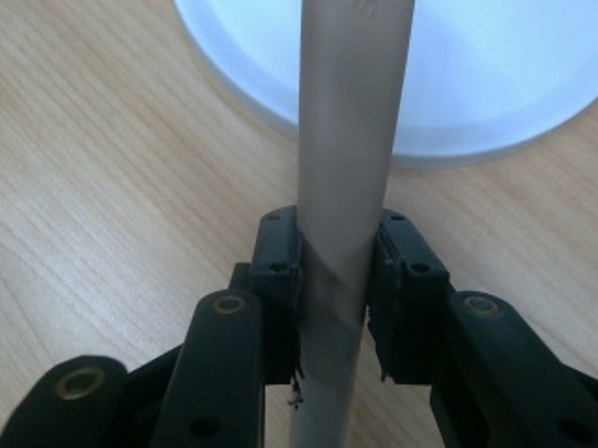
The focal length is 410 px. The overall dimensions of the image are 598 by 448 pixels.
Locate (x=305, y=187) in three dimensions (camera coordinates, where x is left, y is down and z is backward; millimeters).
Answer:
(-1, -7, -81)

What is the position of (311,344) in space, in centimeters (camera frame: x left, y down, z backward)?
(-0.3, 2.9, -9.6)

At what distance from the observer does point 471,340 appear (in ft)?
0.209

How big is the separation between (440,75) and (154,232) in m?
0.126

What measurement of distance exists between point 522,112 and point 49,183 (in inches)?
7.23

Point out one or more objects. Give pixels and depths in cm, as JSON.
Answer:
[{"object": "grey rod-like handle", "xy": [354, 112], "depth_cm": 7.1}]

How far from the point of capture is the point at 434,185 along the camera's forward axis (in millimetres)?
160

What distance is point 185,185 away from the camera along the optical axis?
0.156 meters

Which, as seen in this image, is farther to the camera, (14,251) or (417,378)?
(14,251)

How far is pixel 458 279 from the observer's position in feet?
0.502

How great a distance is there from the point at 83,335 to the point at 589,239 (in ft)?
0.635

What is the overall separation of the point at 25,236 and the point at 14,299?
24 millimetres

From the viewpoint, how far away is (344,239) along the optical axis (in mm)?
84

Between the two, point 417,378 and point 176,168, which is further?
point 176,168

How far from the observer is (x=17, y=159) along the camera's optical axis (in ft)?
0.510

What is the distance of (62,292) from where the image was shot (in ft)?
0.477

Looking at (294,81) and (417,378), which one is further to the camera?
(294,81)

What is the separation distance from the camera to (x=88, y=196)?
0.503ft
